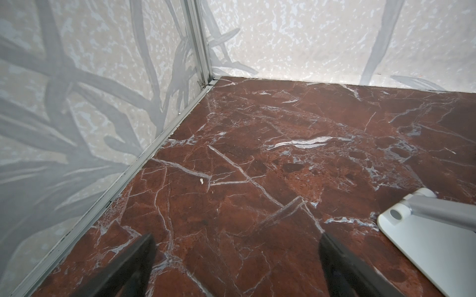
Q1. How far to the left or right of where the gripper is pointing is the white stand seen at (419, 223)? Tell me briefly.
A1. Probably 158 millimetres right.

Q2. How far should the end effector advance along its axis to be level with the white stand? Tell me briefly.
A2. About 38 millimetres.

